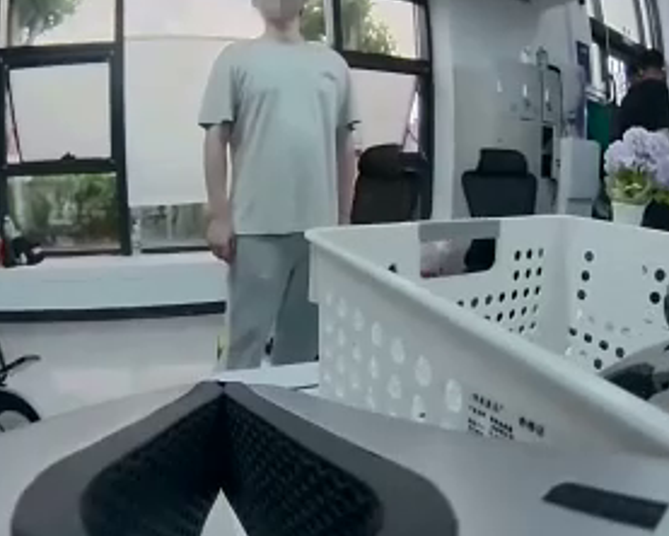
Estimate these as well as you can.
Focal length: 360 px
What's the spatial distance between the spot at pixel [452, 42] and the spot at pixel [112, 146], in m? Tell me briefly. 2.87m
Give the depth of the basket seen at [508, 319] relative to the camera. Report lengths in m. Tell me briefly. Don't guess: give 'None' if it isn't shown. I'd say 0.31m.
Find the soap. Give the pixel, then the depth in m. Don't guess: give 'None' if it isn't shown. None
Please report the distance between the lens and the spot at pixel [175, 329]. Report lengths in m. Tell me briefly. It's roughly 2.19m from the lens.
